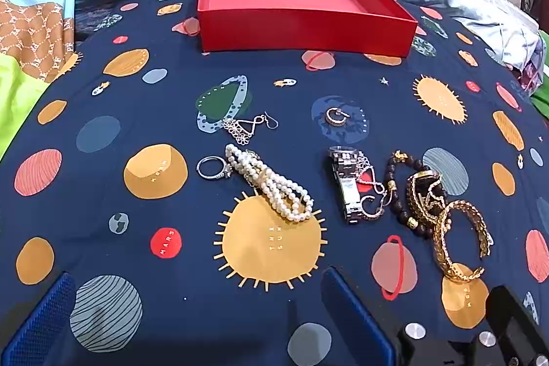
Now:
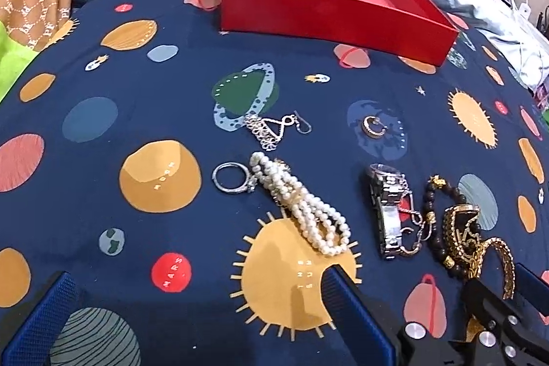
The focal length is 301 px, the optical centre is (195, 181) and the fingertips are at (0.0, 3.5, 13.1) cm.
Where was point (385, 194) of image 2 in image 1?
[341, 167]
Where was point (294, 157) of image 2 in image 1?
[264, 148]
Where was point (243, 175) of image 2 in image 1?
[221, 165]
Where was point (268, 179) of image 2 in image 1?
[240, 165]
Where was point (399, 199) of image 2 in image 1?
[355, 171]
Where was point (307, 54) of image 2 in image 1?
[278, 63]
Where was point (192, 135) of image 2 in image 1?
[180, 139]
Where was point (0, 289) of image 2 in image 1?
[28, 270]
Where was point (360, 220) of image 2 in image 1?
[324, 193]
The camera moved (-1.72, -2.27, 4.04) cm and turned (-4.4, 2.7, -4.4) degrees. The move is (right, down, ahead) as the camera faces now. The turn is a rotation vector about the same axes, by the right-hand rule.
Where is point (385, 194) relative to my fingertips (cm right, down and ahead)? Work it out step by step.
Same point in image 1: (341, 167)
Lens distortion: too large to triangulate
Depth ≈ 13.9 cm
Right of the camera ≈ 10.3 cm
Down from the camera ≈ 0.7 cm
From the fingertips = (right, down, depth) - fingertips = (10.3, 0.7, 13.9) - (0.0, 3.5, 13.1) = (10.3, -2.8, 0.8) cm
Between the fingers? no
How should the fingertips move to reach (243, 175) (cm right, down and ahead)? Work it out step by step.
Same point in image 1: (221, 165)
Lens distortion: small
Without the rotation = (221, 165) rotated by (4.4, -2.7, 4.4) degrees = (209, 143)
Parallax in x = 209 - 243 = -34 px
Pixels from centre = 209 - 195 = 14 px
Depth = (focal length · move right - pixels from centre · move ahead) / parallax = (301 · (-1.72) - 14 · 4.04) / (-34) = (-517.72 - 56.56) / (-34) = -574.28 / (-34) = 16.9 cm
Right of the camera = (x - centre x) · depth / focal length = (243 - 195) · 16.9 / 301 = 2.7 cm
Down from the camera = (y - centre y) · depth / focal length = (175 - 181) · 16.9 / 301 = -0.3 cm
From the fingertips = (right, down, depth) - fingertips = (2.7, -0.3, 16.9) - (0.0, 3.5, 13.1) = (2.7, -3.8, 3.8) cm
Between the fingers? no
